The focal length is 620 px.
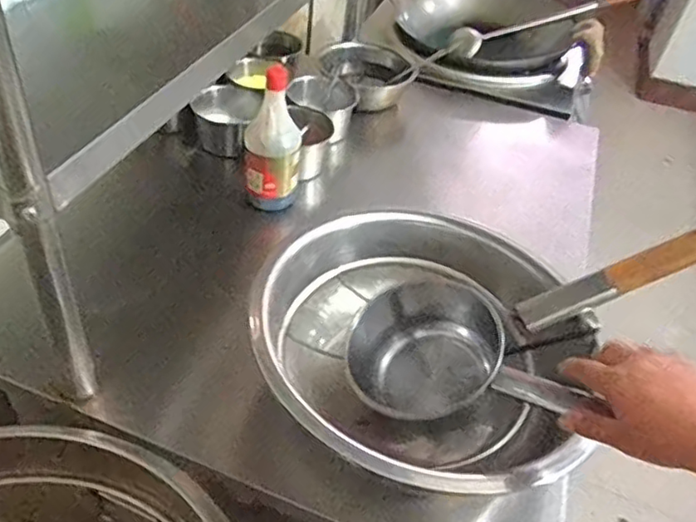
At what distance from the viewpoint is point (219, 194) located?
1133 millimetres

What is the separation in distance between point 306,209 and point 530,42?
0.72 meters

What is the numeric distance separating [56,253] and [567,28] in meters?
1.23

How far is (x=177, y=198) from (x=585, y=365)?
2.633 feet

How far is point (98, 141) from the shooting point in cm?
104.1

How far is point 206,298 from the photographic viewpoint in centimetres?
112.2

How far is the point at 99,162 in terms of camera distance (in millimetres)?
1050

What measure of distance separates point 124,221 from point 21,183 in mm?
600

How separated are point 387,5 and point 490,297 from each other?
95.7 centimetres

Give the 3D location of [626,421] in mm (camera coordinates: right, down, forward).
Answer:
(215, 125, 494)

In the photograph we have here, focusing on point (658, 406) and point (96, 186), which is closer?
point (658, 406)

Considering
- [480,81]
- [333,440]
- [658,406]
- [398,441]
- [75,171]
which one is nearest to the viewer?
[658,406]

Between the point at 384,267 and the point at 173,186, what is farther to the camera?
the point at 173,186

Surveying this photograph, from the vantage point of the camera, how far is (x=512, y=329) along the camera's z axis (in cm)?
71.6

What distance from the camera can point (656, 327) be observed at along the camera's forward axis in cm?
196.5

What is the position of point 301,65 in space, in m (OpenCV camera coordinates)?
(-0.092, -0.375, 1.177)

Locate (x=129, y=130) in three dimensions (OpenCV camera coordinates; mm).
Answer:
(-387, -231, 1061)

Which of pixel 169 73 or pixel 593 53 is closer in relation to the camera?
pixel 169 73

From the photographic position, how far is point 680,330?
6.376 ft

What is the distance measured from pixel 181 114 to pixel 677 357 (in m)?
0.88

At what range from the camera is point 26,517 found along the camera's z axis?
2.363ft

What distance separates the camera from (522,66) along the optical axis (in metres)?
1.34

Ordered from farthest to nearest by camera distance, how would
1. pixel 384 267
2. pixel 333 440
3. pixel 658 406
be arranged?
pixel 384 267 > pixel 333 440 > pixel 658 406
